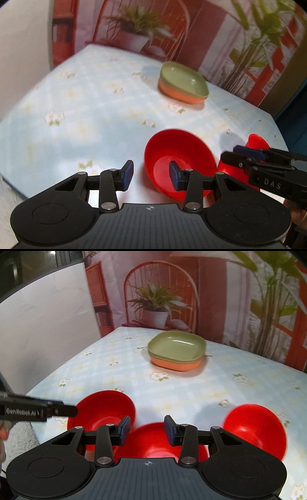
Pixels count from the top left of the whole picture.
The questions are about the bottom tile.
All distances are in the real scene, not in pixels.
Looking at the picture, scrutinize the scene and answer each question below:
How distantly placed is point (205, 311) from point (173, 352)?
0.27 m

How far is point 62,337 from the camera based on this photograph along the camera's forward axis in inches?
36.14

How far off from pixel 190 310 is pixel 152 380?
0.39m

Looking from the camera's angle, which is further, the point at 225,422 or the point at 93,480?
the point at 225,422

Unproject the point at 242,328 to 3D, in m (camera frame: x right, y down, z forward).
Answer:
(0.355, -0.212, 0.418)

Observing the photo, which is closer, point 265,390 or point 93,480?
point 93,480

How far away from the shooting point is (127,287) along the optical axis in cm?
60.2

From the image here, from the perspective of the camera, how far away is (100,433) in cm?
8.1

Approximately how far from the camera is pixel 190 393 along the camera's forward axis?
0.29 meters

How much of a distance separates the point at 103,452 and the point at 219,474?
5.3 cm

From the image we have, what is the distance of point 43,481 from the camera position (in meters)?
0.04

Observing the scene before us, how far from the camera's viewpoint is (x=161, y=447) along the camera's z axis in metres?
0.19

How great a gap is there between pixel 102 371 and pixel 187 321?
1.358ft

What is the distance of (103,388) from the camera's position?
1.092ft

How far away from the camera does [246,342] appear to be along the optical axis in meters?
0.44

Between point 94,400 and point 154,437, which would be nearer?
point 154,437

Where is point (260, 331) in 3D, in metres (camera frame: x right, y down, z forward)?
(0.409, -0.193, 0.373)
